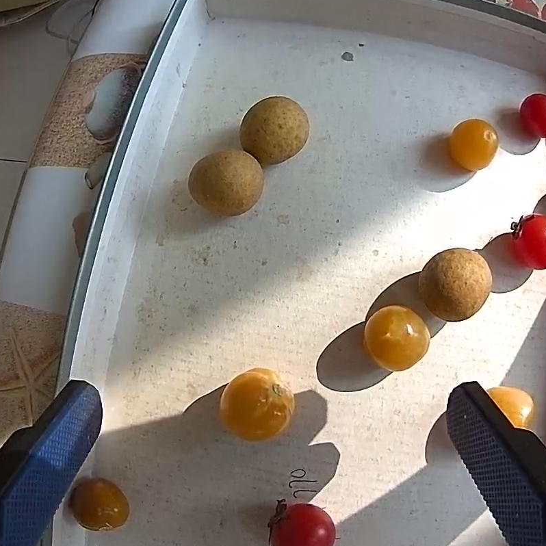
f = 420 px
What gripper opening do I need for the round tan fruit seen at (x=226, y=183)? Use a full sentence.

In reality, the round tan fruit seen at (x=226, y=183) is 2.7 cm wide.

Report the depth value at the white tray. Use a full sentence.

From where the picture was taken, the white tray is about 16.0 cm away.

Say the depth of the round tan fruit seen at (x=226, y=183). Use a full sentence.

The round tan fruit seen at (x=226, y=183) has a depth from the camera of 14.3 cm.

